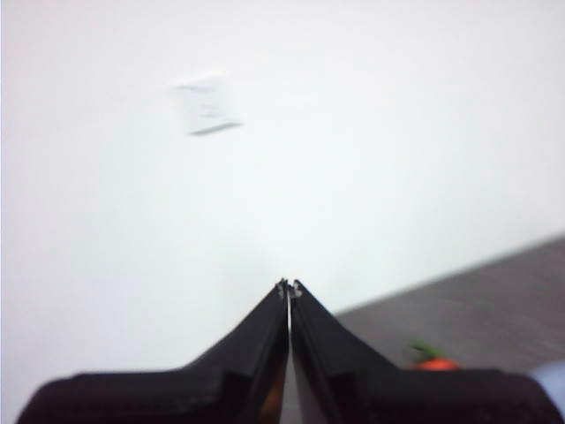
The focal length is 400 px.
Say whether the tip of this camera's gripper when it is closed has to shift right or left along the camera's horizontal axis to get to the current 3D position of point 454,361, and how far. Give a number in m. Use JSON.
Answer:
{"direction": "right", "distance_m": 0.265}

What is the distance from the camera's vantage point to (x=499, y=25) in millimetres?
834

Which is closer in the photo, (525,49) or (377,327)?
(377,327)

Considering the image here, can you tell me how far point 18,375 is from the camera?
777mm

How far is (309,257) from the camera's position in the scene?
2.848ft

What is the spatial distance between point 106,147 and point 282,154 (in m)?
0.325

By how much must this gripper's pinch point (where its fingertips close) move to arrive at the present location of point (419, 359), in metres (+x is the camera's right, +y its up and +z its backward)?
(0.218, -0.219, -0.540)

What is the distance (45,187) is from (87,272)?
0.171m

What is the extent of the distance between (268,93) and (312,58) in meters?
0.106

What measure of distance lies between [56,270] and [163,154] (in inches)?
11.50

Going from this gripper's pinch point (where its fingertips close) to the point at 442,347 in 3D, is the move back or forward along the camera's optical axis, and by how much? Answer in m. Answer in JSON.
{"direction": "forward", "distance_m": 0.556}

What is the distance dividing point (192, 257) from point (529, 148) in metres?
0.776

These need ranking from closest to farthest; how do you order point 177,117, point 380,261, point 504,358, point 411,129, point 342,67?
point 504,358 < point 177,117 < point 342,67 < point 411,129 < point 380,261

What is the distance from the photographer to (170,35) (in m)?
0.706

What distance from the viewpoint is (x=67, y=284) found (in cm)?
75.4

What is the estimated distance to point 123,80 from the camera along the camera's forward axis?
70.5 cm

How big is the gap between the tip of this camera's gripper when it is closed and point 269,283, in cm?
73.9

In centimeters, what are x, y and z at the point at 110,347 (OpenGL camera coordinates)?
(-35.7, -27.0, -80.7)

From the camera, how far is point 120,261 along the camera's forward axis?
76.7 centimetres

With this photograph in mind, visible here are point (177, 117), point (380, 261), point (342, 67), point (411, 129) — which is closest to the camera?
point (177, 117)

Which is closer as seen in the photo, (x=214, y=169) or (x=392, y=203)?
(x=214, y=169)

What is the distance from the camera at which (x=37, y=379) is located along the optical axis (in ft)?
2.586

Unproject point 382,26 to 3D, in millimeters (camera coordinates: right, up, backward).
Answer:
(183, 362, -786)

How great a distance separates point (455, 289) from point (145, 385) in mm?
889

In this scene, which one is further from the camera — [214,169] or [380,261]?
[380,261]

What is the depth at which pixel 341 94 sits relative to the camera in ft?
2.619

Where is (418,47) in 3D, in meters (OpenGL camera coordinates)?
(0.261, 0.332, -0.809)
